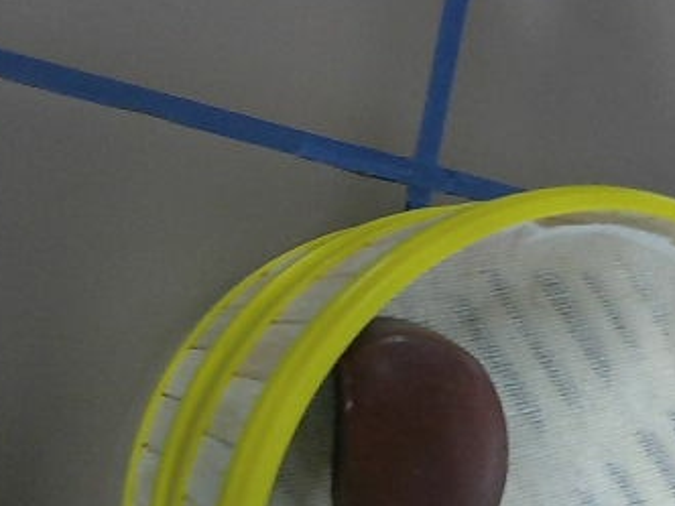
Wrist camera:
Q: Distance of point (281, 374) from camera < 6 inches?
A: No
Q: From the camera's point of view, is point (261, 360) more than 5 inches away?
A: Yes
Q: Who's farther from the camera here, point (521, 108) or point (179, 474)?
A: point (521, 108)
